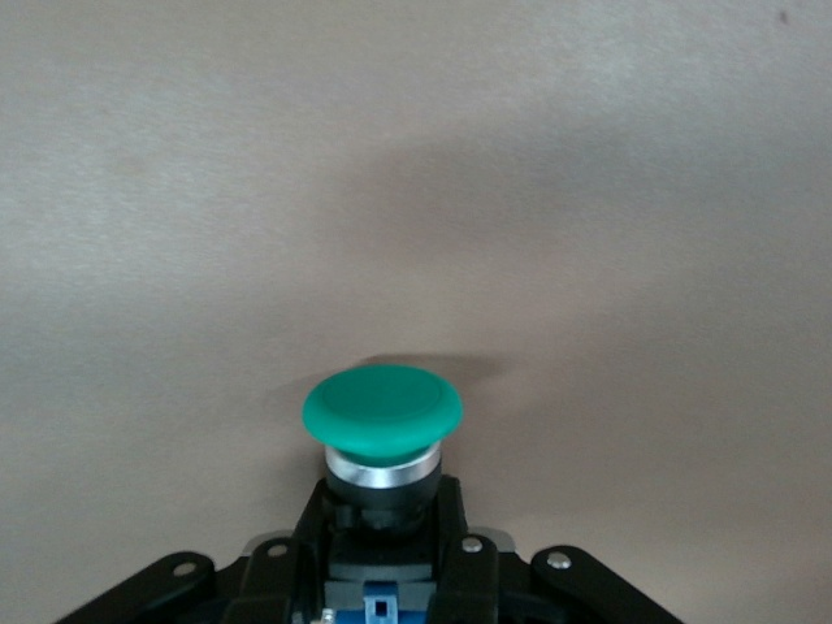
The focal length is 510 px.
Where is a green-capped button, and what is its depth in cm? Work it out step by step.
Pixel: (380, 412)
Edges: (303, 419), (461, 408)
Apparent size = √((461 - 303)² + (419 - 408)²) = 158 px
True size ≈ 3.7 cm
Distance = focal length × true size / apparent size = 510 × 3.7 / 158 = 11.9 cm
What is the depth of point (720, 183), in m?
0.139
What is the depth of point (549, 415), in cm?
15.2
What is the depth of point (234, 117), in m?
0.126
